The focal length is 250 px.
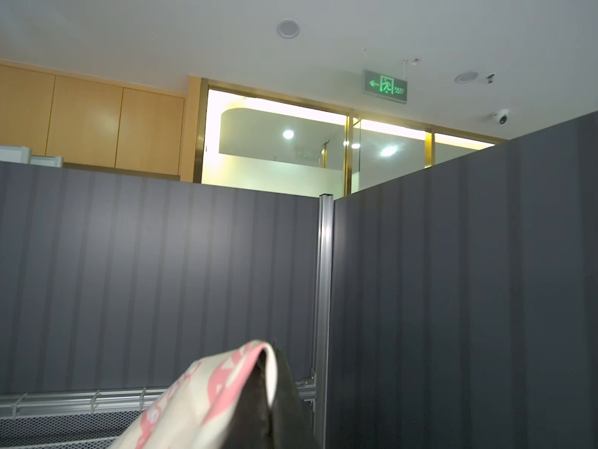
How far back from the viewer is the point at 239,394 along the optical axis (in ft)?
0.248

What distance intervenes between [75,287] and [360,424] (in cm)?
65.5

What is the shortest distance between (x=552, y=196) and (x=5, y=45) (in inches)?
86.62

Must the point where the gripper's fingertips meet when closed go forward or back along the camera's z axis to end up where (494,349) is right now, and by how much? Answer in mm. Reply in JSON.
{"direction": "forward", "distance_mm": 213}

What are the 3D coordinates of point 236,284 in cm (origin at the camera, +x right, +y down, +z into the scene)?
(-15.5, 13.6, 59.9)

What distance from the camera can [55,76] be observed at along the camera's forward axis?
1.343 metres

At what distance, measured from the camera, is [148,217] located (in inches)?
21.67

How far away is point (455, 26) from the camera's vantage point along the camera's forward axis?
3.989 ft

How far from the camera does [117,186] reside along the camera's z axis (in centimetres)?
53.5

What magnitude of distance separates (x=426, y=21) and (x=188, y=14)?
108.5 cm

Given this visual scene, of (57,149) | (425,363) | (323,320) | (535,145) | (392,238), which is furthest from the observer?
(57,149)

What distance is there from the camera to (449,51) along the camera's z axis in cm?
135.2

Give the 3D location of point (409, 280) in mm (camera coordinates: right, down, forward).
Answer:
(174, 84, 425)

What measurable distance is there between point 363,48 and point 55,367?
165.0 cm

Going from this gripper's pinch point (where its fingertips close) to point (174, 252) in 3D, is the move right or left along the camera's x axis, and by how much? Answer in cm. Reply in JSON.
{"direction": "left", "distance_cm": 28.5}

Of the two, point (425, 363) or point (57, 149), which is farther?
point (57, 149)

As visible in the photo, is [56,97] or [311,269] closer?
[311,269]

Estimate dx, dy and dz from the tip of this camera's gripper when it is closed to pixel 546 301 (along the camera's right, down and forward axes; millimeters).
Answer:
(247, 20, 176)

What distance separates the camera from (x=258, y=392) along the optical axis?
0.074m

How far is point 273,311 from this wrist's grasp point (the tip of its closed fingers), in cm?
55.0

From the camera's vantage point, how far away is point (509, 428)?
29.0 centimetres

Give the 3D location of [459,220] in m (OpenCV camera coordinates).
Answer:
(0.208, -0.005, 0.354)

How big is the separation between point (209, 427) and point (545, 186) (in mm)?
353

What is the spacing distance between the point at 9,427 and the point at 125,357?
242 mm

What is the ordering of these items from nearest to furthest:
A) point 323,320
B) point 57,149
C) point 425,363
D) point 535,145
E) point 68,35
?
1. point 535,145
2. point 425,363
3. point 323,320
4. point 68,35
5. point 57,149

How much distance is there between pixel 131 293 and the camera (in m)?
0.537

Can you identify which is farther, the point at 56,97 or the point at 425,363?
the point at 56,97
